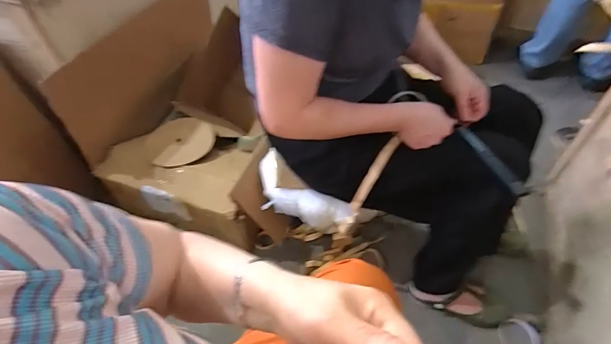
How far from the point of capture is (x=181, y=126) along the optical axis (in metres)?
1.064

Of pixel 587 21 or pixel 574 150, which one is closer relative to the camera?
pixel 574 150

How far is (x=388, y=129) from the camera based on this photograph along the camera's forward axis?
1.989ft

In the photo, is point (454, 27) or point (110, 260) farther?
point (454, 27)

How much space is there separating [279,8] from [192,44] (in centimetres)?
79.5

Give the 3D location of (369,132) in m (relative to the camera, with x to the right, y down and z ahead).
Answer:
(0.110, -0.069, 0.605)

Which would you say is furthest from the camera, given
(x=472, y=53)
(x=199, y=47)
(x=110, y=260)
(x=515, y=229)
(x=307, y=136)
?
(x=472, y=53)

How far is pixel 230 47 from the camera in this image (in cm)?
115.8

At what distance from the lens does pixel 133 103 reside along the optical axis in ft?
3.717

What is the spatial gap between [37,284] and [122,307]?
57 mm

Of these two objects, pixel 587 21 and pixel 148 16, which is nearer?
pixel 148 16

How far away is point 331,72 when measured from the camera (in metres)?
0.579

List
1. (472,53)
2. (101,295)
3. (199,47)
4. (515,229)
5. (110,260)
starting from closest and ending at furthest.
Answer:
(101,295) < (110,260) < (515,229) < (199,47) < (472,53)

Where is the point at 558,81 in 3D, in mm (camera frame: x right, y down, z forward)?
(1114, -398, 1536)

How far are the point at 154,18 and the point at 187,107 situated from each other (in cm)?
28.6

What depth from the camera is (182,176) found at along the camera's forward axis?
3.143ft

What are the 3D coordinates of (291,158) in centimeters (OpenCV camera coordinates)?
(-2.9, -2.8, 70.2)

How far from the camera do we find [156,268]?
327 millimetres

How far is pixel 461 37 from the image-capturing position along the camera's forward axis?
1602 mm

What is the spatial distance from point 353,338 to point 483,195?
0.564 metres

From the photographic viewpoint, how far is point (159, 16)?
1078 millimetres

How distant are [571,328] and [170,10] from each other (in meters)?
1.344

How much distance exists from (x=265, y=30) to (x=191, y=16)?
749 mm
